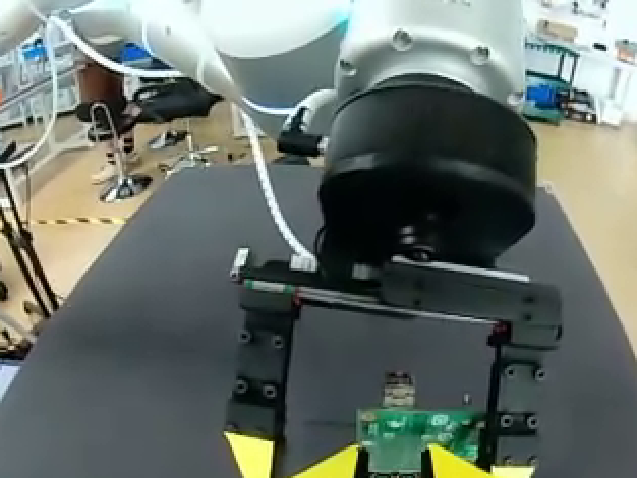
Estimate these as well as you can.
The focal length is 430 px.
**Who is nearer to the camera, point (206, 259) or point (178, 141)? Return JSON.**
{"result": "point (206, 259)"}

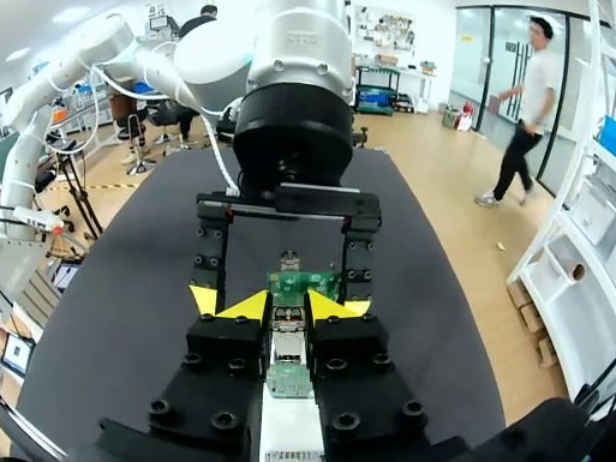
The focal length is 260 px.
**Who is nearer to the camera, point (435, 25) or point (135, 183)? Return JSON.**
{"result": "point (135, 183)"}

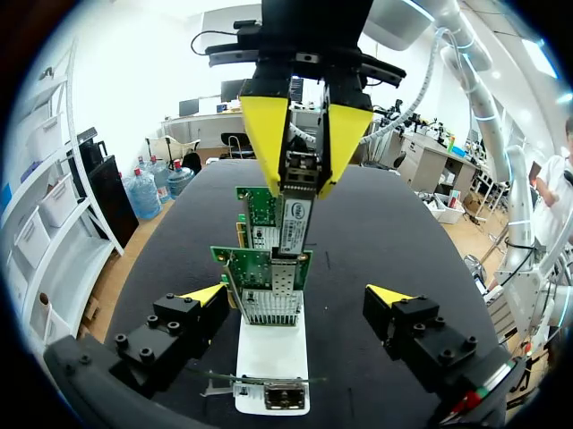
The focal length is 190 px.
**Who is nearer to the camera, point (359, 330) or point (250, 183)? Return JSON.**
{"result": "point (359, 330)"}

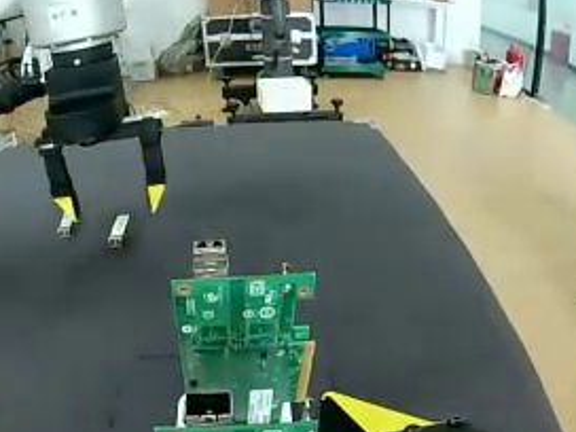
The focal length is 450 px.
**Who is nearer to the camera, point (172, 339) or point (422, 26)? Return JSON.**
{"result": "point (172, 339)"}

